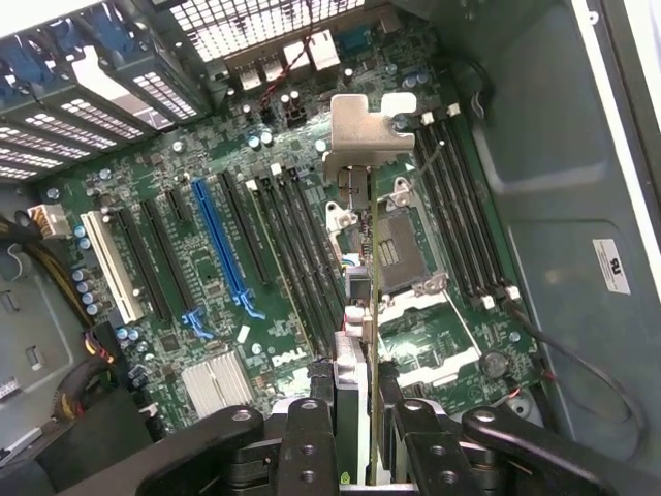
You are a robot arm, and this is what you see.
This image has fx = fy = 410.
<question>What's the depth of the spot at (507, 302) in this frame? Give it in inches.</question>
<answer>12 inches</answer>
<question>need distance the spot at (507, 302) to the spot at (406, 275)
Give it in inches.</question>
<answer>3 inches</answer>
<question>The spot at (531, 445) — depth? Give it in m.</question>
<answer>0.09 metres</answer>
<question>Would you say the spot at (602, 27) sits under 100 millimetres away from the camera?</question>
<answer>no</answer>
